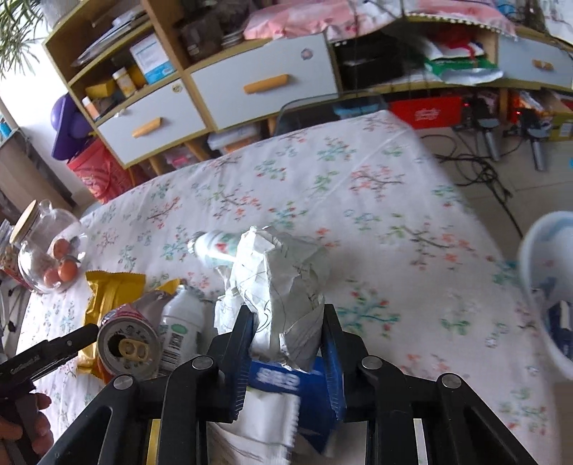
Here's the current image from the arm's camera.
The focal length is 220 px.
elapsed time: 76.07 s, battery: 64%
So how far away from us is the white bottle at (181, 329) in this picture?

about 0.164 m

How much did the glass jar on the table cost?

I can't tell what the jar cost from the photo.

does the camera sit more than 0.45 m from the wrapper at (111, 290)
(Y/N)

N

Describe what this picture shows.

Black gripper fingers hold a crumpled whitish wrapper over a table with a floral cloth, where a jar, a can, bottles and other packaging sit, with wooden-framed shelves and white drawers behind.

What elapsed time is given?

The elapsed time is 76.07 s.

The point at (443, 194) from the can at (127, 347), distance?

about 0.302 m

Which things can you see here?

I can see a table with a floral cloth, a glass jar, a can, bottles, shiny and crumpled wrappers, black gripper fingers, drawers, cables and a white tub.

